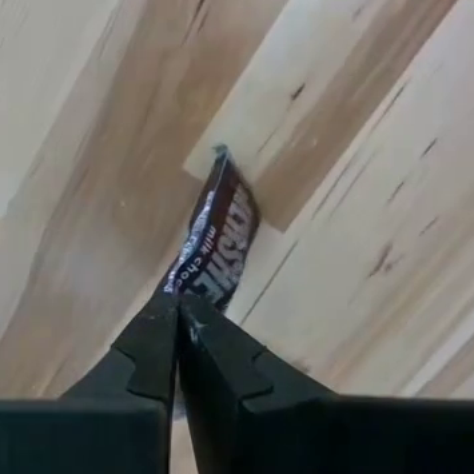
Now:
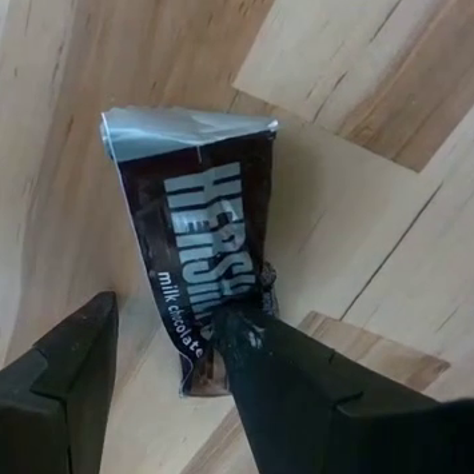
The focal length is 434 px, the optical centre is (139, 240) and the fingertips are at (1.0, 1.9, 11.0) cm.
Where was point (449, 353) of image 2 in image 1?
[311, 359]
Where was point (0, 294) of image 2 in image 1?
[10, 283]
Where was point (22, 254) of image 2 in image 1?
[33, 260]
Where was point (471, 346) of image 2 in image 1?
[323, 357]
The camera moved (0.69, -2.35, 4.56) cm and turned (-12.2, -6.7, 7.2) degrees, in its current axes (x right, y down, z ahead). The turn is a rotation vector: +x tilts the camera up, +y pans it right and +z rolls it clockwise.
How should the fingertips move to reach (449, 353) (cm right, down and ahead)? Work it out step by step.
In image 1: (311, 359)
Lens distortion: small
Without the rotation = (311, 359) rotated by (12.2, 6.7, -7.2) degrees = (375, 242)
Shift in y = 242 - 353 = -111 px
Pixels from centre = 242 - 240 = 2 px
Depth = (focal length * move down - pixels from centre * move ahead) / shift = (434 * (-2.35) - 2 * 4.56) / (-111) = (-1019.9 - 9.12) / (-111) = -1029.02 / (-111) = 9.3 cm
Right of the camera = (x - centre x) * depth / focal length = (449 - 139) * 9.3 / 434 = 6.6 cm
Down from the camera = (y - centre y) * depth / focal length = (353 - 240) * 9.3 / 434 = 2.4 cm
Offset = (right, down, depth) - fingertips = (6.6, 2.4, 9.3) - (1.0, 1.9, 11.0) = (5.6, 0.5, -1.7) cm
Is that point where the fingertips would close? no
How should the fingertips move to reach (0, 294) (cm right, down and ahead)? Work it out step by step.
In image 1: (10, 283)
Lens distortion: small
Without the rotation = (10, 283) rotated by (12.2, 6.7, -7.2) degrees = (64, 203)
Shift in y = 203 - 294 = -91 px
Pixels from centre = 203 - 240 = -37 px
Depth = (focal length * move down - pixels from centre * move ahead) / shift = (434 * (-2.35) - (-37) * 4.56) / (-91) = (-1019.9 - (-168.72)) / (-91) = -851.18 / (-91) = 9.4 cm
Right of the camera = (x - centre x) * depth / focal length = (0 - 139) * 9.4 / 434 = -3.0 cm
Down from the camera = (y - centre y) * depth / focal length = (294 - 240) * 9.4 / 434 = 1.2 cm
Offset = (right, down, depth) - fingertips = (-3.0, 1.2, 9.4) - (1.0, 1.9, 11.0) = (-4.0, -0.7, -1.6) cm
Is that point where the fingertips would close? maybe
